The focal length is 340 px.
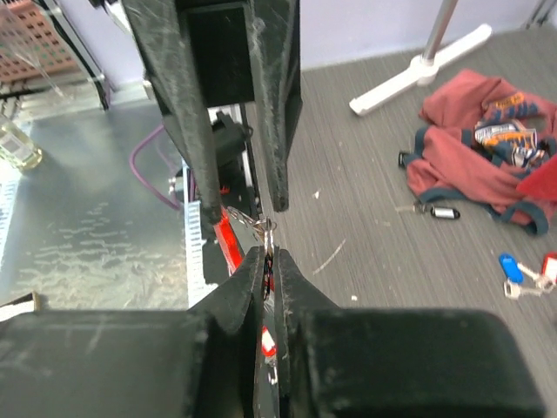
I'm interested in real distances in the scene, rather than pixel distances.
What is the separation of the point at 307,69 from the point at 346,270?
46.2 centimetres

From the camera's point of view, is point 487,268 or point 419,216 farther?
point 419,216

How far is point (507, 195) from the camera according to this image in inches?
20.48

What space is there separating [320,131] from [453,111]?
0.23 m

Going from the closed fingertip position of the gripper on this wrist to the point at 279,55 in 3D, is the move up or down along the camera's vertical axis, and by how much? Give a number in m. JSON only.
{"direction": "up", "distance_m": 0.075}

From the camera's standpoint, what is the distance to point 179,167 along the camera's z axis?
65.8 centimetres

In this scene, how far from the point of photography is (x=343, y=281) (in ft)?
1.73

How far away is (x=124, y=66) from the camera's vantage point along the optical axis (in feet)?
2.40

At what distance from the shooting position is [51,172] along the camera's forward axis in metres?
0.68

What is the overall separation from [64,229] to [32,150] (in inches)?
7.72

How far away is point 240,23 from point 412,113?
599 millimetres

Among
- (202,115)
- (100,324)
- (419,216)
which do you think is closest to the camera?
(100,324)

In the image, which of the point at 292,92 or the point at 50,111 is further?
the point at 50,111

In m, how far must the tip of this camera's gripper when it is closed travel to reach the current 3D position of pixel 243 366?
0.08

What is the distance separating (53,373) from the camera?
3.1cm

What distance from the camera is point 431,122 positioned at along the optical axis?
2.107ft

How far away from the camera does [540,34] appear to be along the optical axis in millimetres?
738

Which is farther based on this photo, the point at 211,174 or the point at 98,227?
the point at 98,227

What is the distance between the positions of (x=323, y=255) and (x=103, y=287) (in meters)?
0.36

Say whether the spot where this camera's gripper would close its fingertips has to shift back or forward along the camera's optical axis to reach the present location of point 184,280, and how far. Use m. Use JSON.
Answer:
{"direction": "forward", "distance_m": 0.401}

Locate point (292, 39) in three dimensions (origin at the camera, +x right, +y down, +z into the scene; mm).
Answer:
(8, -69, 136)

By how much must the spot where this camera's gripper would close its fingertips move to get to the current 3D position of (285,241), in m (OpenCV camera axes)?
(0.022, 0.030, 0.419)

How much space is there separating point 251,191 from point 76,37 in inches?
17.87

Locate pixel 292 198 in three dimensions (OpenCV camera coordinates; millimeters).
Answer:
(34, -26, 605)

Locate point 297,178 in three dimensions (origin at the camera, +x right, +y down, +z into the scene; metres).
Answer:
(0.043, -0.062, 0.623)

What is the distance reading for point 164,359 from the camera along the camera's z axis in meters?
0.03

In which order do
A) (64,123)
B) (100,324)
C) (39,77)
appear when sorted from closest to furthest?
(100,324)
(64,123)
(39,77)
